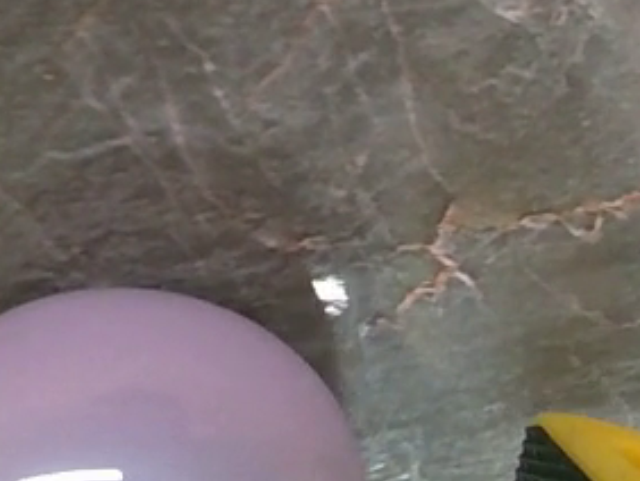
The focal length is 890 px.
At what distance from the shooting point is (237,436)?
8.4cm

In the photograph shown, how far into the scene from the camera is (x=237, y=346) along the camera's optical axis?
8.6 cm

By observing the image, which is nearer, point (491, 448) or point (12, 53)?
point (12, 53)

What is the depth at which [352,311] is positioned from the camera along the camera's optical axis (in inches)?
3.84

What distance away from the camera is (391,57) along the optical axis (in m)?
0.08

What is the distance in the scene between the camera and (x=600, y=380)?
10.6cm

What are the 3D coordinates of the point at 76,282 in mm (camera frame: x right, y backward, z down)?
(-26, -92, 4)

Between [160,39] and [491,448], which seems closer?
[160,39]

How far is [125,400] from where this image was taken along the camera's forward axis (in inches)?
3.18

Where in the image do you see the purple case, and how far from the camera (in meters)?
(119, 477), 0.081 meters

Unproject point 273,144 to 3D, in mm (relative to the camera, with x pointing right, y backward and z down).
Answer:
(-5, -87, -9)

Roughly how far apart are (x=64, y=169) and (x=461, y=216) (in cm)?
4.0

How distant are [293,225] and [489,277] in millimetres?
22

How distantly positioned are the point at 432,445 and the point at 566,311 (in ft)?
0.07

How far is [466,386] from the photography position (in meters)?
0.10

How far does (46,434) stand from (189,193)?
0.03 meters

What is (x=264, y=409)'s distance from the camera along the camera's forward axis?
8.6 centimetres
